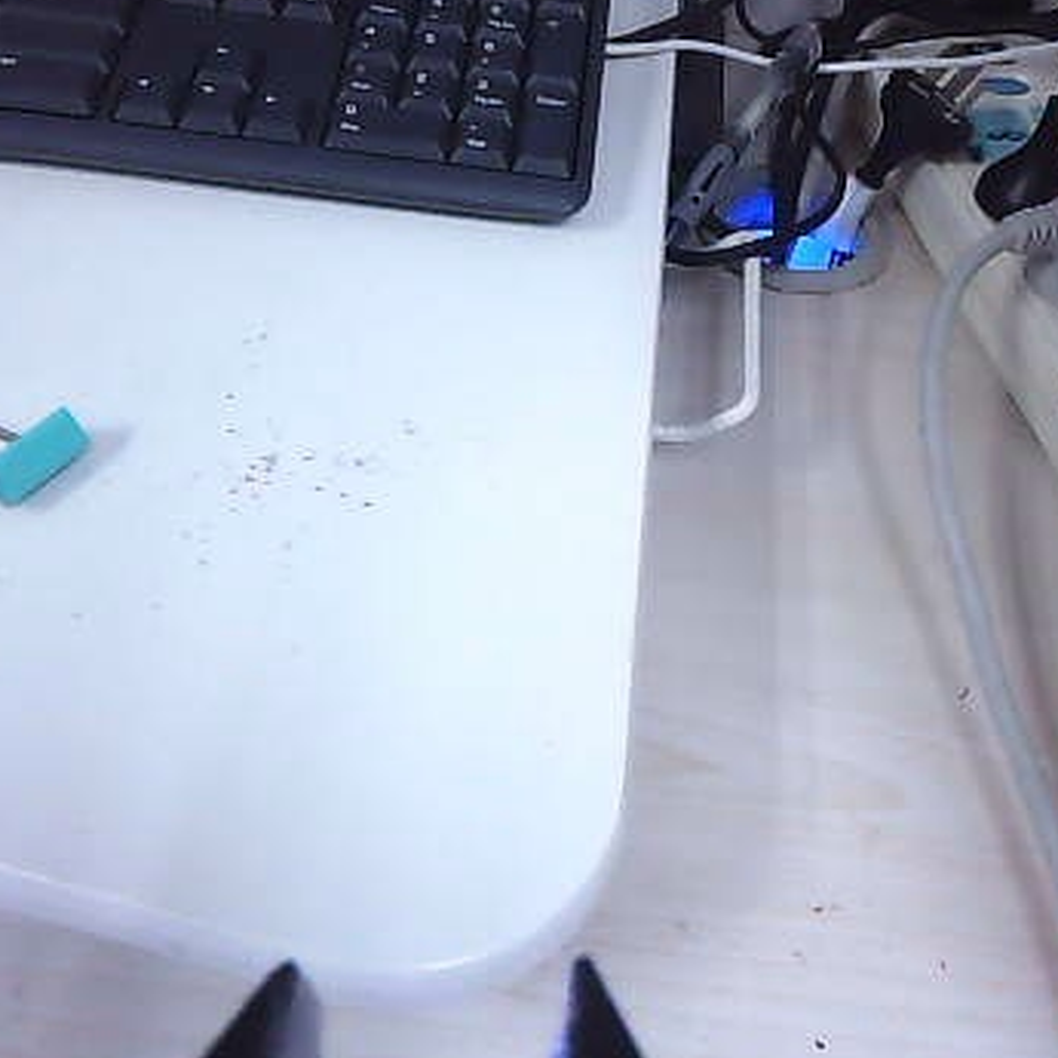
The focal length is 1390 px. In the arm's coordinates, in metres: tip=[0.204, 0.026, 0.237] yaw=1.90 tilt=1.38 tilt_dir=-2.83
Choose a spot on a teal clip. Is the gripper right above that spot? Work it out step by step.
Teal clip: at (32, 455)
Where the gripper would land: below the image
Error right in the image ≈ -0.112 m
Error up in the image ≈ 0.196 m
Image right, in the arm's axes = (cos(yaw), sin(yaw)) = (cos(1.90), sin(1.90)) = (-0.323, 0.946)
Image up, in the arm's axes = (-sin(yaw), cos(yaw)) = (-0.946, -0.323)
Move = error right · image right + error up · image up = -0.112 · (-0.323, 0.946) + 0.196 · (-0.946, -0.323) = (-0.149, -0.169) m
Goal = tip + move = (0.204, 0.026) + (-0.149, -0.169) = (0.055, -0.143) m
Distance to move = √((-0.149)² + (-0.169)²) = 0.225 m
Lined up (within 0.02 m)? 0.225 ≥ 0.02, so no
